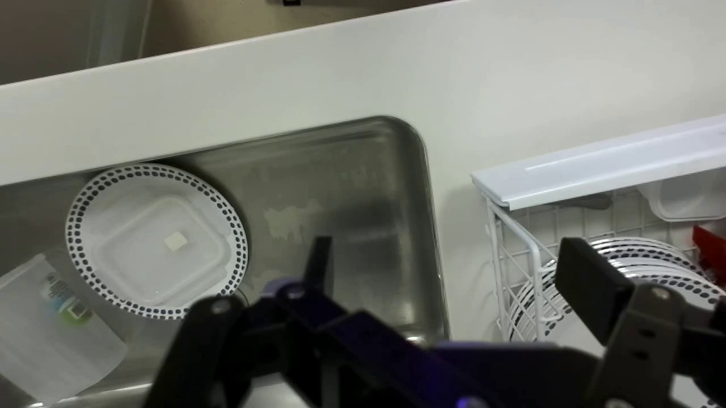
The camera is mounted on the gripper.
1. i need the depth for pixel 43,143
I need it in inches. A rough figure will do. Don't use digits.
Nineteen inches.
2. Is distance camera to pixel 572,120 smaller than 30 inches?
Yep.
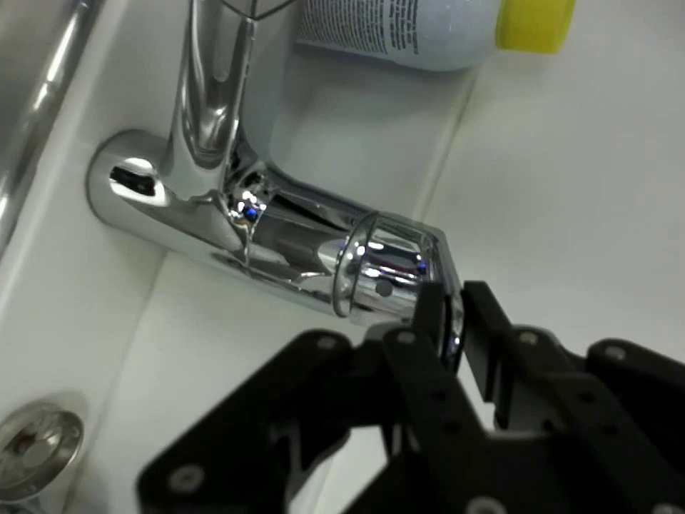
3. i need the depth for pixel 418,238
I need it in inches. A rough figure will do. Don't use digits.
Nine inches.
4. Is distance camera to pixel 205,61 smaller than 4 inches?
Nope.
